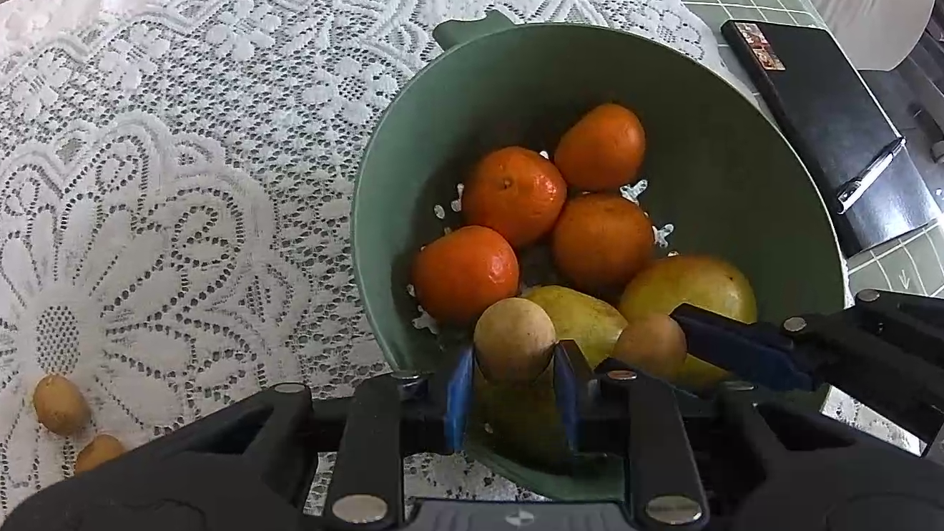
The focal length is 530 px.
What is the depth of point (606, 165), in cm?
23.4
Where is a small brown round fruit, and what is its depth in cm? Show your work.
Pixel: (513, 338)
Opposite edges: (473, 339), (556, 339)
Apparent span = 556 - 473 = 83 px
Actual span ~ 2.4 cm
Depth = focal length * actual span / apparent span = 530 * 2.4 / 83 = 15.3 cm
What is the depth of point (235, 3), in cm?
28.8
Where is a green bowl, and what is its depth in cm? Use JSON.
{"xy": [724, 177], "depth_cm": 24.9}
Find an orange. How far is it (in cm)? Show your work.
Pixel: (513, 192)
Opposite edges: (472, 172), (557, 216)
Apparent span = sqrt((557 - 472)**2 + (216 - 172)**2) = 96 px
Actual span ~ 4.2 cm
Depth = focal length * actual span / apparent span = 530 * 4.2 / 96 = 23.2 cm
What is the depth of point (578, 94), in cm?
24.4
